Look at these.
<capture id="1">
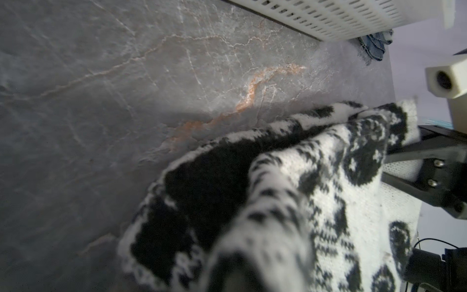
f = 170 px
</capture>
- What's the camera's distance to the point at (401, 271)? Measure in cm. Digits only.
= 18.6
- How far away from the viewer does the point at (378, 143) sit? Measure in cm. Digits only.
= 14.3
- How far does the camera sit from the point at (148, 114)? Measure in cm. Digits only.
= 9.1
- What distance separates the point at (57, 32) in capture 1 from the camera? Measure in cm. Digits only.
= 7.2
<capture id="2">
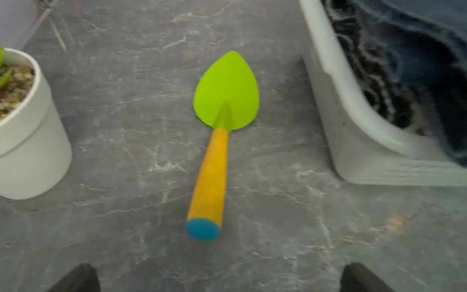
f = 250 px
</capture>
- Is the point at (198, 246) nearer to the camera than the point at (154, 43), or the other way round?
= point at (198, 246)
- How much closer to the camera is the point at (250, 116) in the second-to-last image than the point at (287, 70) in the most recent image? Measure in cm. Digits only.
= 18.8
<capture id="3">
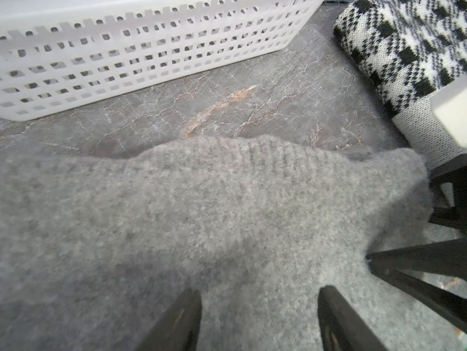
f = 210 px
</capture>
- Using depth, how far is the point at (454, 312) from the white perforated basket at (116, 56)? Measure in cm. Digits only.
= 27.3
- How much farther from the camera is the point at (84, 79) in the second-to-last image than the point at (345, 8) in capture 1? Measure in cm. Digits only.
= 15.4
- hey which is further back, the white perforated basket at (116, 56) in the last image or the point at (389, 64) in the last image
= point at (389, 64) in the last image
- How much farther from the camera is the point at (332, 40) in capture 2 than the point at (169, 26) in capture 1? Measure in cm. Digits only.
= 8.7
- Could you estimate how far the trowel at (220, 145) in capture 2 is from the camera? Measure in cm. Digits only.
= 23.2
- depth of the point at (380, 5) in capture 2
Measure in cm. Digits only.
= 15.1
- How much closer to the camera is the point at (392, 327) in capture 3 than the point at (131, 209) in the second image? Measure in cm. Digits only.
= 6.2
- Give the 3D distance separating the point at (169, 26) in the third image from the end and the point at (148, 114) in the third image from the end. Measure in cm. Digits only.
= 5.4
